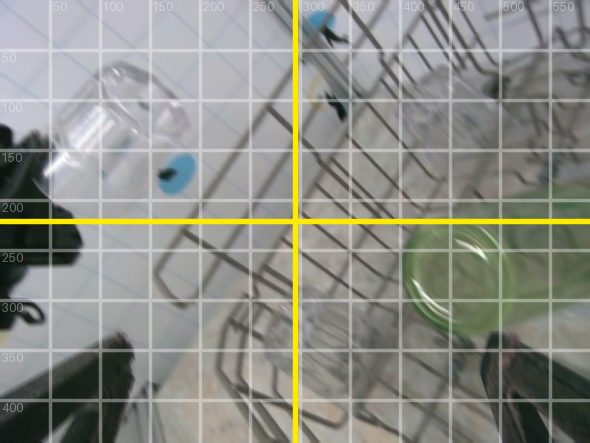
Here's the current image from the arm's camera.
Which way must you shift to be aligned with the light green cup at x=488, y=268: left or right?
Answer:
Right.
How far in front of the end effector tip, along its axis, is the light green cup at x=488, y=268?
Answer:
7.6 cm.
